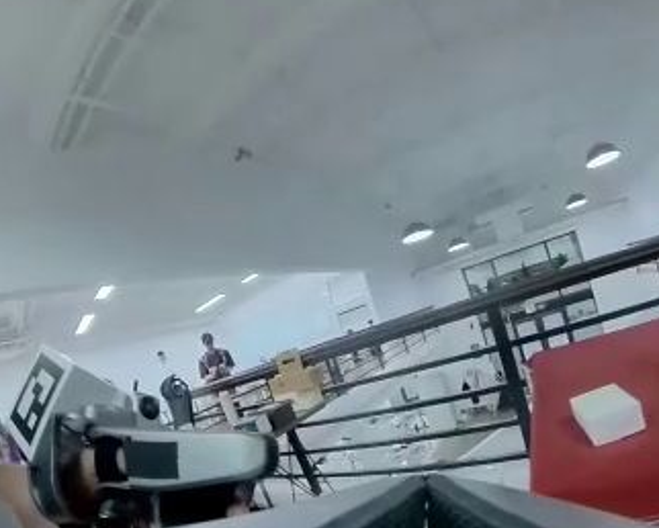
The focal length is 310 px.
Relative to the camera, the point at x=522, y=420 sits at a depth of 1.0 m.
Comparing the point at x=584, y=361 and the point at x=553, y=64, the smaller distance from the camera belongs to the point at x=584, y=361.
The point at x=522, y=420 and the point at x=584, y=361 sit about 0.5 m from each other.
Of the point at x=193, y=195 and the point at x=326, y=66, the one sitting further away is the point at x=193, y=195.
The vector from the point at x=396, y=66 to the point at x=553, y=64 has a length of 2.1 m.
